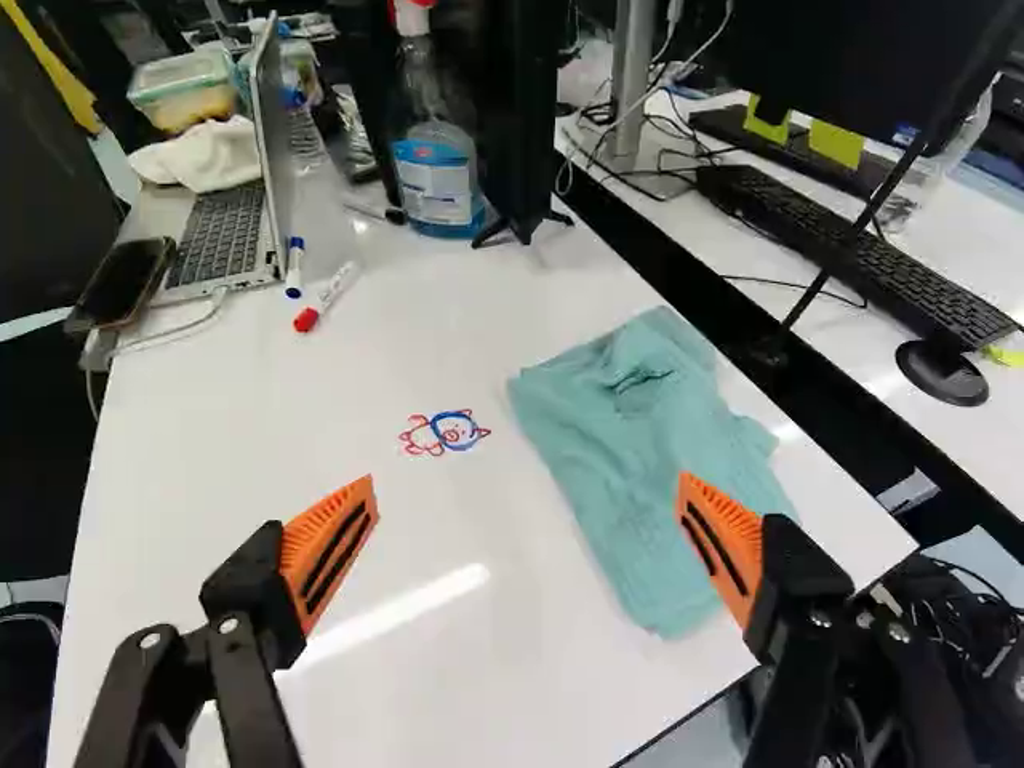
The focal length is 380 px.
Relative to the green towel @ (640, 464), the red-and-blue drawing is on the left in the image.
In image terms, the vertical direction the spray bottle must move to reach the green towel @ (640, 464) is down.
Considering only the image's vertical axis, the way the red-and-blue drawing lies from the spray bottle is down.
